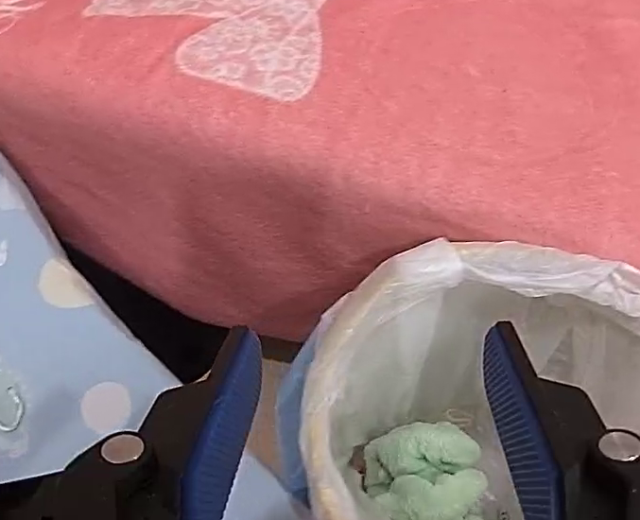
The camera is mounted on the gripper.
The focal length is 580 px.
Of pixel [147, 43] and pixel [202, 259], the one nearer the lens is pixel [147, 43].
Along the camera's viewing axis, pixel [273, 494] is 0.28 meters out.
Subtracting the depth of pixel [579, 447] from that of pixel [362, 210] gives 0.29 meters.
The distance of pixel [96, 65] from pixel [147, 43] is about 0.04 meters.
